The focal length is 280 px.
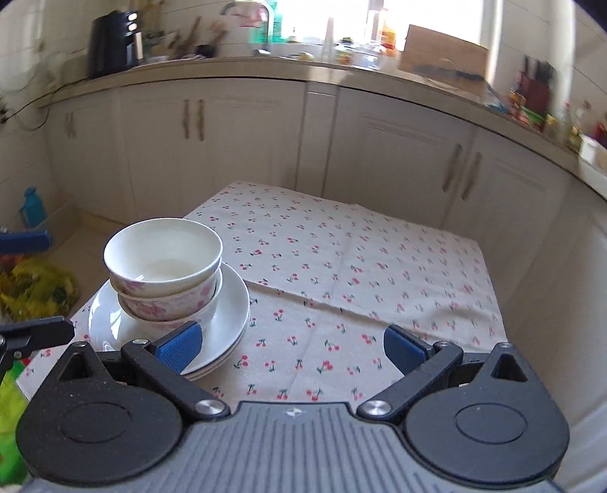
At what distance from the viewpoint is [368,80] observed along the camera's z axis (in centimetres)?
56.0

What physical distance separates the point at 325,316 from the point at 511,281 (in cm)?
82.4

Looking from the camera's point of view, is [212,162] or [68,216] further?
[68,216]

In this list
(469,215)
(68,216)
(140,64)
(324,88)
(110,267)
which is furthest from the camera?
(68,216)

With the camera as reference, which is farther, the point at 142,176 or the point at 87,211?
the point at 87,211

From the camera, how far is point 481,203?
666mm

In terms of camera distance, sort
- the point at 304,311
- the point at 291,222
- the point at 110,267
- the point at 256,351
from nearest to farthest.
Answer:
the point at 110,267 < the point at 256,351 < the point at 304,311 < the point at 291,222

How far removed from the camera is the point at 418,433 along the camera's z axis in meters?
0.044

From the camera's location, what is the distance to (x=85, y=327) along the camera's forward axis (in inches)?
10.86

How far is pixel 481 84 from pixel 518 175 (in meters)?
0.470

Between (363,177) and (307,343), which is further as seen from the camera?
(363,177)

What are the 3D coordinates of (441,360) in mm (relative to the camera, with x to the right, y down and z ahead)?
(48, 33, 79)

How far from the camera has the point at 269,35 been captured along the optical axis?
2.868 feet

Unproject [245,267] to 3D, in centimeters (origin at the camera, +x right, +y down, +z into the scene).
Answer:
(-6.8, 1.0, 39.7)

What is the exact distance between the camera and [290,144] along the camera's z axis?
0.768 m

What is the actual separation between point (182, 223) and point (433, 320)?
0.330 meters

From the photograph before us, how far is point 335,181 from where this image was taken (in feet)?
2.604

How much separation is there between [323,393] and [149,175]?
3.502 feet

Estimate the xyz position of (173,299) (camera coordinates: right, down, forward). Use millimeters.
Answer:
(-95, 31, 210)

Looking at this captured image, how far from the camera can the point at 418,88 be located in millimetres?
528

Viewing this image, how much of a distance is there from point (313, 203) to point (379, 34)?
885mm

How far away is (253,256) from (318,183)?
0.474 meters

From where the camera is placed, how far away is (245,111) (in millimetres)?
743
